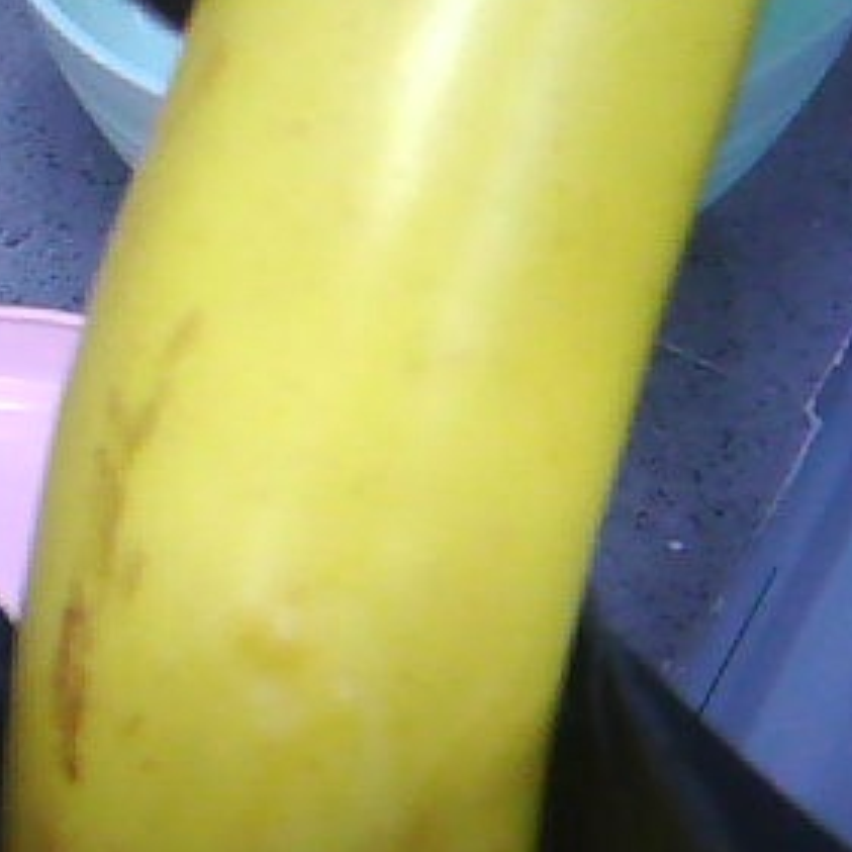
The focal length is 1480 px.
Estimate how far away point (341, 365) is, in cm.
8.7
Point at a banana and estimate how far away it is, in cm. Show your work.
Pixel: (389, 271)
Endpoints: (78, 370), (607, 489)
Apparent size = √((607 − 78)² + (489 − 370)²) = 542 px
Physical size ≈ 3.5 cm
Distance from the camera = focal length × physical size ÷ apparent size = 1480 × 3.5 ÷ 542 = 9.6 cm
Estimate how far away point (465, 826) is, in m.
0.091
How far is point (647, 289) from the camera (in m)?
0.095
